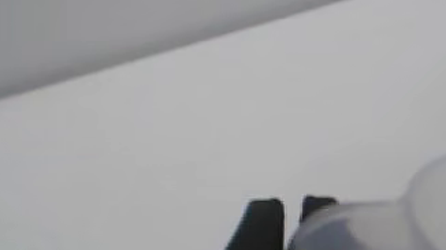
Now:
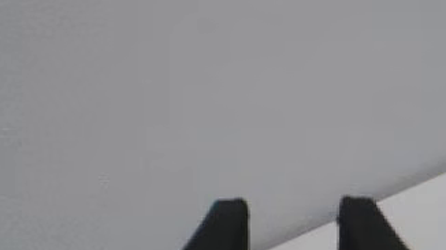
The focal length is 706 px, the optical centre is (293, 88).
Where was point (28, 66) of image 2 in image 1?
out of view
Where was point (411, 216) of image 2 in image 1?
[169, 80]
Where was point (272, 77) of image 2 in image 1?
out of view
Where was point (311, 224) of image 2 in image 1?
[23, 79]
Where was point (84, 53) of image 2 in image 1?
out of view
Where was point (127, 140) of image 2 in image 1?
out of view
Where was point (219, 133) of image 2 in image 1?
out of view
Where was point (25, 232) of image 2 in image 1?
out of view
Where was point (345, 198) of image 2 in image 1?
on the gripper
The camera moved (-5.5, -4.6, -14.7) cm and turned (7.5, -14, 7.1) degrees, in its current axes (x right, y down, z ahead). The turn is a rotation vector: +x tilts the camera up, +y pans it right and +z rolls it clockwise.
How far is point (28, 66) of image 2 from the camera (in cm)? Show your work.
Match in image 1: out of view, so can't triangulate
Depth ≈ 42.2 cm
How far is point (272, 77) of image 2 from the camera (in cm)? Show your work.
Match in image 1: out of view, so can't triangulate
Depth ≈ 47.0 cm
